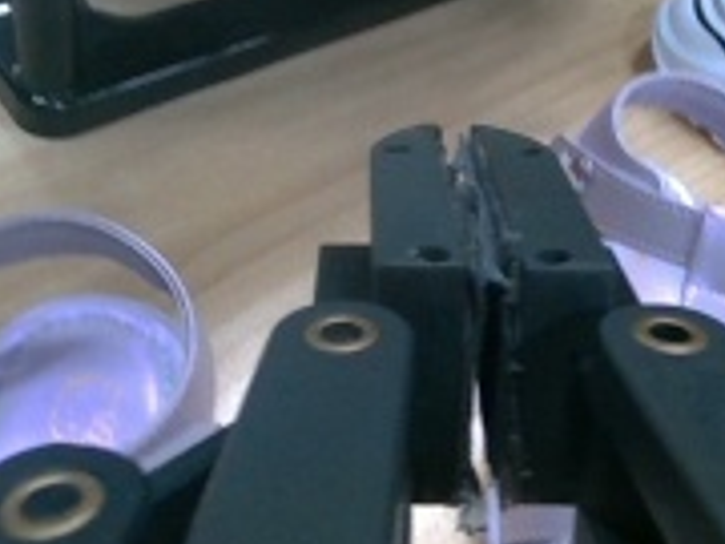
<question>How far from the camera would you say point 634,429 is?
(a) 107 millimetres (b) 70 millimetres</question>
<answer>b</answer>
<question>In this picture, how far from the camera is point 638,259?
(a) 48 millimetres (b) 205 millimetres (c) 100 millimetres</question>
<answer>b</answer>
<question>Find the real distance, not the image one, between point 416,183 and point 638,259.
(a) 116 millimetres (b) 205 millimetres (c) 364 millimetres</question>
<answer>a</answer>
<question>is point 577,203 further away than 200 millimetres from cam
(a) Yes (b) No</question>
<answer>b</answer>
